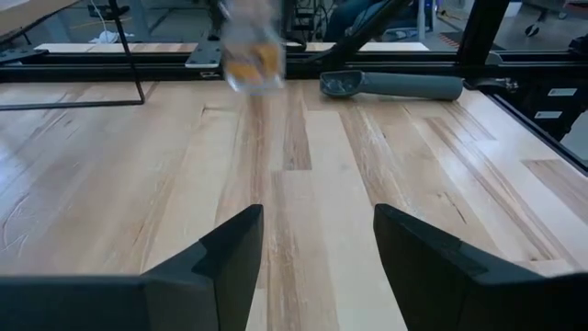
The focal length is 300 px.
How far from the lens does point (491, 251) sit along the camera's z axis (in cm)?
22.7

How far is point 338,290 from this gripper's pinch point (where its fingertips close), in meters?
0.113

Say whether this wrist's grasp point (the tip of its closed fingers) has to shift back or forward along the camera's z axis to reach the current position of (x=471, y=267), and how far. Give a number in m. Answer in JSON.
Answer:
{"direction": "back", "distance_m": 0.047}

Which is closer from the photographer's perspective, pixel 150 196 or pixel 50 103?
pixel 150 196

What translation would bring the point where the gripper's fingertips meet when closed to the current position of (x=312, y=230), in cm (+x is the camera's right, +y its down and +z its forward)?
(0.3, 3.1, 13.1)

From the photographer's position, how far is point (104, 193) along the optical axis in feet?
0.886

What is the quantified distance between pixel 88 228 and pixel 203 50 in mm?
362

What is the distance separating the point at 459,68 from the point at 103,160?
51.5 cm

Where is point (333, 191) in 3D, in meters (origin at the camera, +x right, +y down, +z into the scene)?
(0.035, 0.022, 0.277)

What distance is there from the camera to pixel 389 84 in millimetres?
409

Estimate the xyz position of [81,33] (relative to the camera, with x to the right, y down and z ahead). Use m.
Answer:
(-2.137, -1.339, 2.929)

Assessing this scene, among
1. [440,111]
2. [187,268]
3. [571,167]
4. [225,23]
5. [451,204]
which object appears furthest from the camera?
[440,111]

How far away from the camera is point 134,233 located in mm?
235

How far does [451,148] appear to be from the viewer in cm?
33.3

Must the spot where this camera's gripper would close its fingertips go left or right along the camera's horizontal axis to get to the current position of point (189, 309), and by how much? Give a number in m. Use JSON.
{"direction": "left", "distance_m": 0.027}

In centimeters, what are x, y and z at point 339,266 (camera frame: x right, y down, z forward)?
(3.2, 7.1, 21.6)

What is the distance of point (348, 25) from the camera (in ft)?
8.088

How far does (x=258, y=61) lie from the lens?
8.20 inches

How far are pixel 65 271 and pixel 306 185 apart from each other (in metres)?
0.197

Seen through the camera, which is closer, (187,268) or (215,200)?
(187,268)

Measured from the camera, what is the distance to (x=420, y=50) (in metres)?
0.587

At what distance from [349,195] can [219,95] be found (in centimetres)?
25.9

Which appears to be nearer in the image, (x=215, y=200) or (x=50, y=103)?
(x=215, y=200)

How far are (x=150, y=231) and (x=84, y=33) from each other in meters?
3.640

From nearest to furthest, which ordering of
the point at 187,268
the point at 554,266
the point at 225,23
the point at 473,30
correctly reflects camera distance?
the point at 187,268 → the point at 225,23 → the point at 554,266 → the point at 473,30

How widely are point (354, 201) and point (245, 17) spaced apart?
6.70 inches

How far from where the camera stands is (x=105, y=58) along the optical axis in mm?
479
